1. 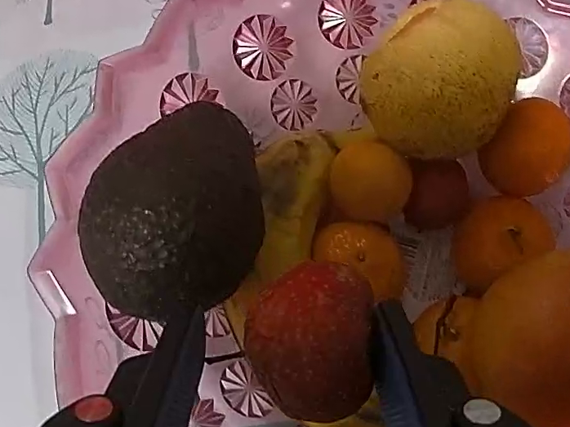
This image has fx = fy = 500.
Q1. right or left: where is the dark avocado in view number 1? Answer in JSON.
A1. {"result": "left"}

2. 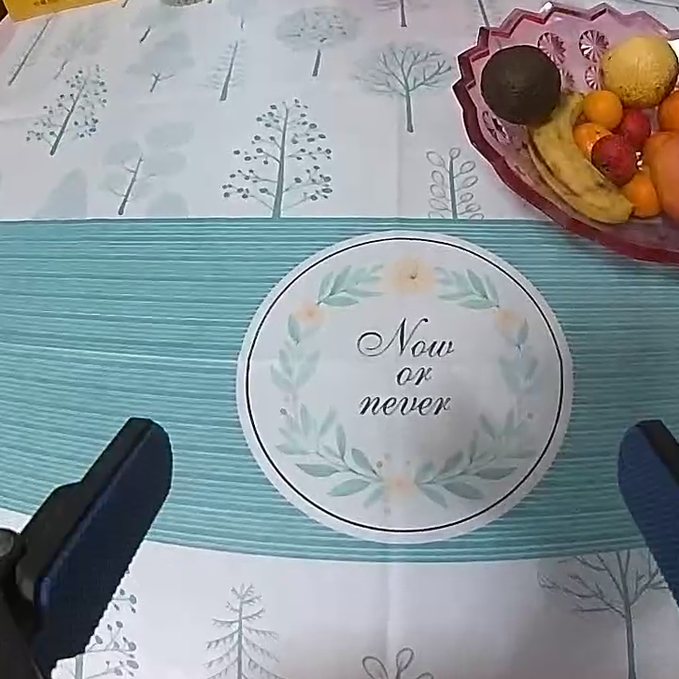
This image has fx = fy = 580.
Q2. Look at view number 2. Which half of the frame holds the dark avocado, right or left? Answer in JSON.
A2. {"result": "right"}

